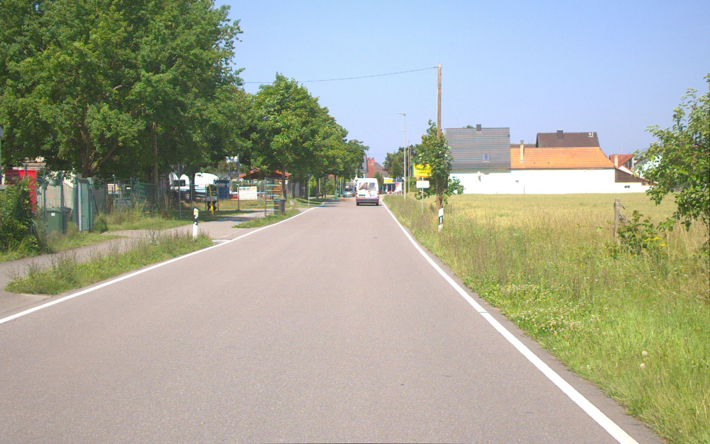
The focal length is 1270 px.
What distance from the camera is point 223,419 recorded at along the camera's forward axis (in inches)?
336

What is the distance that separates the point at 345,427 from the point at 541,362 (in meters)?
3.82

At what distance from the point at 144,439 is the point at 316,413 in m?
1.42

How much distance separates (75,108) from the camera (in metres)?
56.6

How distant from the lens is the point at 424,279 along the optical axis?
2233cm

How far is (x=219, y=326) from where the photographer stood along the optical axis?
47.3 feet

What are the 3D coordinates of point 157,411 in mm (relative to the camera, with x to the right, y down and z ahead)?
(-1363, 1345, 8844)

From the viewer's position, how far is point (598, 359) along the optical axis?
1103cm

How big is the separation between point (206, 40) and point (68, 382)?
163 feet

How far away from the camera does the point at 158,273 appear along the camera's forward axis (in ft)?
76.9

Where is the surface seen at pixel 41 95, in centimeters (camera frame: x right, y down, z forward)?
(-1383, -537, 5631)

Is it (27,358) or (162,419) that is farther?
(27,358)

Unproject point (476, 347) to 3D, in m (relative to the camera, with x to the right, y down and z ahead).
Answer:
(1.24, 1.29, 12.63)

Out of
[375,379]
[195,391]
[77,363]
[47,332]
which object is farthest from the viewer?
[47,332]

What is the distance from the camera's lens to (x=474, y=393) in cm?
973

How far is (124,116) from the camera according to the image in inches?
2222

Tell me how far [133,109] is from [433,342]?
46.9m

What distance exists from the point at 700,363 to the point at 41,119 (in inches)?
2001

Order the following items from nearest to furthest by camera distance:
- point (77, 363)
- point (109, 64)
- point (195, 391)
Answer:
point (195, 391) → point (77, 363) → point (109, 64)

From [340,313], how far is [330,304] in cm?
112

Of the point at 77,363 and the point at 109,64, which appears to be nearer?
the point at 77,363

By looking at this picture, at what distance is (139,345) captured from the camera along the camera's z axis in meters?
12.6

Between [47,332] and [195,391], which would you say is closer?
[195,391]
